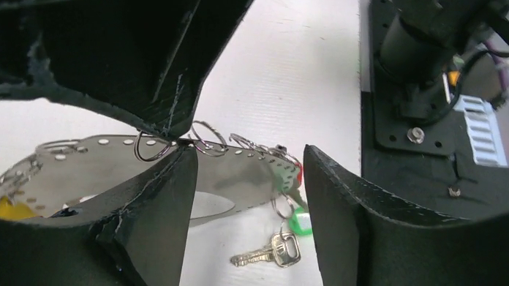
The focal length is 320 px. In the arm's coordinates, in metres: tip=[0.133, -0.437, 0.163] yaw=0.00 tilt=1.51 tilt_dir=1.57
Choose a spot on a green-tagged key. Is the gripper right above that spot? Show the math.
Green-tagged key: pixel (300, 227)
Going straight down, the gripper lands at: (248, 152)
Gap right in the image ≈ 0.041 m
Gap up in the image ≈ 0.003 m
Image right, in the arm's axes = (cos(yaw), sin(yaw)) = (cos(0.00), sin(0.00)) = (1.000, 0.000)
Image up, in the arm's axes = (-sin(yaw), cos(yaw)) = (0.000, 1.000)
Move = gap right × image right + gap up × image up = 0.041 × (1.000, 0.000) + 0.003 × (0.000, 1.000) = (0.041, 0.003) m
New position = tip + move = (0.133, -0.437) + (0.041, 0.003) = (0.174, -0.434) m
Length of the move = √(0.041² + 0.003²) = 0.041 m
Lined up (within 0.02 m)? 0.041 ≥ 0.02, so no
